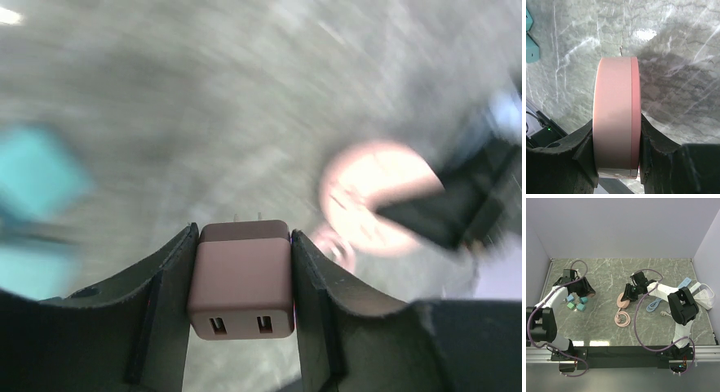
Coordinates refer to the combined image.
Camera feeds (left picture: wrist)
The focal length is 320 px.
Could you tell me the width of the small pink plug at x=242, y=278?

1.4 inches

